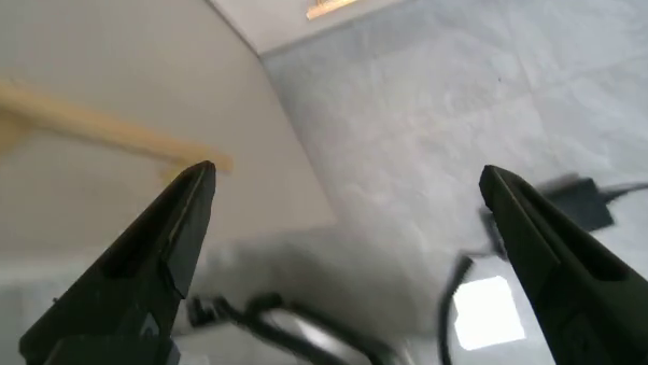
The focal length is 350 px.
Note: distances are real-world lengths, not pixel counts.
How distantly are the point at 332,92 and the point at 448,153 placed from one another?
0.296 m

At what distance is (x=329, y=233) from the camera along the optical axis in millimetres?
790

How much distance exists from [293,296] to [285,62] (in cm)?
55.2

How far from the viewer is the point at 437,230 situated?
0.742 meters

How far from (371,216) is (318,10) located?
425 mm

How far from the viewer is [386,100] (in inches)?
30.94

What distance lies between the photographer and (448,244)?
0.735 metres

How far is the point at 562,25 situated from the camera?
0.712m

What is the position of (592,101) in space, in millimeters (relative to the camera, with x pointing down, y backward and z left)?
(-161, -694, -534)

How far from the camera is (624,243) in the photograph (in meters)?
0.664

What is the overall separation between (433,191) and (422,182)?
0.029 metres

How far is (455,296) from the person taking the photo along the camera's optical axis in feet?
2.377

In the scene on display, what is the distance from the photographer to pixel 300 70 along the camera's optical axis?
0.844 metres

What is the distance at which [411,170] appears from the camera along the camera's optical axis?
76.2 cm

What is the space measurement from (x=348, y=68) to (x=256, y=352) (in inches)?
24.15

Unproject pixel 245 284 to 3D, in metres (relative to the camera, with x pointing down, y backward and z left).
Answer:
(0.237, -0.817, 0.181)

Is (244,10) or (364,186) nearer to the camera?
(244,10)

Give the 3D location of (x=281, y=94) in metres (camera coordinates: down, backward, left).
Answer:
(-0.213, -0.850, 0.103)

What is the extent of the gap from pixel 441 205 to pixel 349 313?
308 millimetres

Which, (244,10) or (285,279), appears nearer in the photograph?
(244,10)
